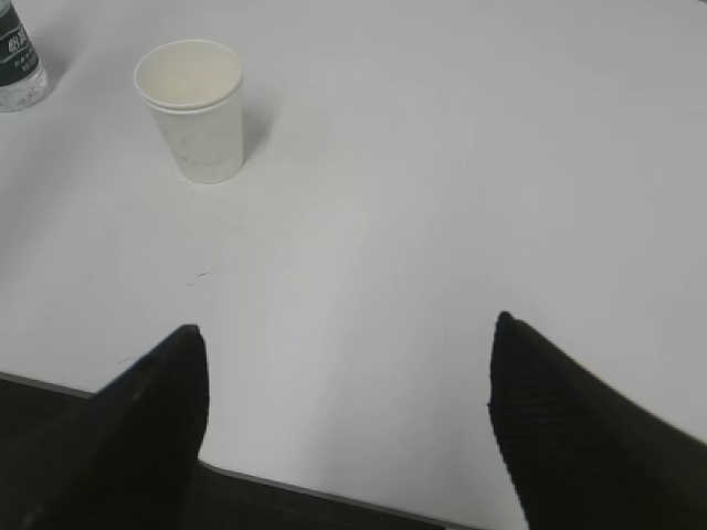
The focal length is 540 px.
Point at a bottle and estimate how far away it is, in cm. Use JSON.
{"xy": [23, 74], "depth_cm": 42.7}
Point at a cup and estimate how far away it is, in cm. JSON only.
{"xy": [188, 80], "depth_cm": 37.9}
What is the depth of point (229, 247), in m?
0.386
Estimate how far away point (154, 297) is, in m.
0.360
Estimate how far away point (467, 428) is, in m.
0.327
